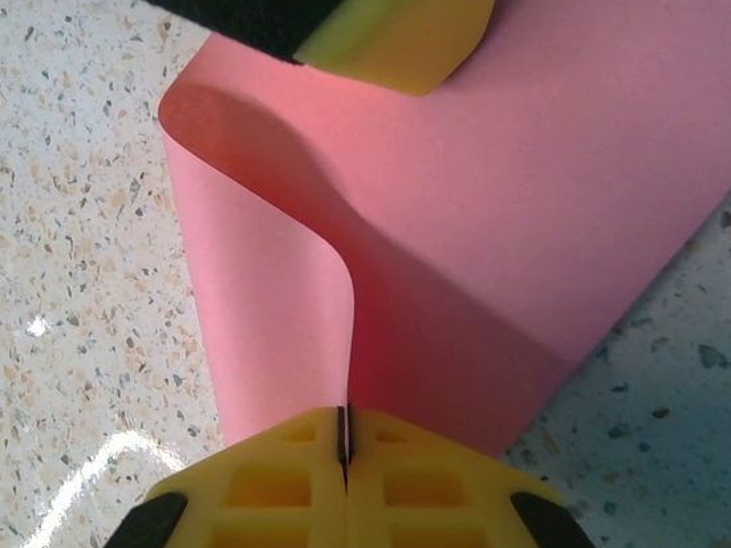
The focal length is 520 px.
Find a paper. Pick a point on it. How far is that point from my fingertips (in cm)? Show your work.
Where the fingertips would meet: pixel (348, 437), depth ≈ 9.3 cm
Paper: pixel (511, 212), depth ≈ 8.9 cm
Forward = object depth − fingertip depth = 8.9 − 9.3 = -0.4 cm
Right of the fingertips ≈ 2.8 cm
Down from the fingertips ≈ -4.0 cm
Total distance = √(forward² + right² + down²) = √((-0.4)² + 2.8² + (-4.0)²) = 4.9 cm
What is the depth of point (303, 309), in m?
0.106
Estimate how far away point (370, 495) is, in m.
0.063
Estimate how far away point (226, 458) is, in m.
0.072
